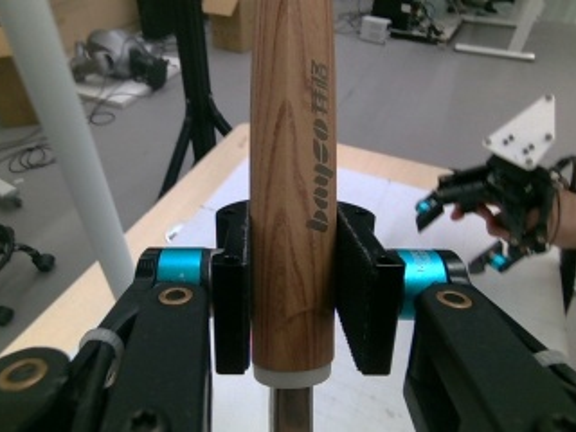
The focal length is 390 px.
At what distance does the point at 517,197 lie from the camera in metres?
0.426

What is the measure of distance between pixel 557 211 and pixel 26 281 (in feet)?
4.828

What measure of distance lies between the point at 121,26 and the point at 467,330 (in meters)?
3.491

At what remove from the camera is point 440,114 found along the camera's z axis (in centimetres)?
222.9

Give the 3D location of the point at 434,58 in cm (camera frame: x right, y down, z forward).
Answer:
(102.6, -111.1, 284.2)

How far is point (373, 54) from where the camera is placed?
2.878 meters

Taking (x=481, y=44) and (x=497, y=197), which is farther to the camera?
(x=481, y=44)

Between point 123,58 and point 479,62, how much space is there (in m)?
2.383

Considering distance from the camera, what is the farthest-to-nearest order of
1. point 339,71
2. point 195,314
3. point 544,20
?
point 544,20
point 339,71
point 195,314

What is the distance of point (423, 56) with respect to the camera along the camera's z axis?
2.876m

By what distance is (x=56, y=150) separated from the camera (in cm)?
17.3

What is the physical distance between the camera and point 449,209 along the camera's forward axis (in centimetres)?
63.8

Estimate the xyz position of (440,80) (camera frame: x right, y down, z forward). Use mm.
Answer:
(965, -870, 2583)

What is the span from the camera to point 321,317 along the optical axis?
9.2 cm

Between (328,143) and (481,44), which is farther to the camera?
(481,44)

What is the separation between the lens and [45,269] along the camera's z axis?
1.296 metres

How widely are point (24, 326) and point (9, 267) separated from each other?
287 mm

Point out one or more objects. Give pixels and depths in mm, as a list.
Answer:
- wooden handle (290,180): 89 mm
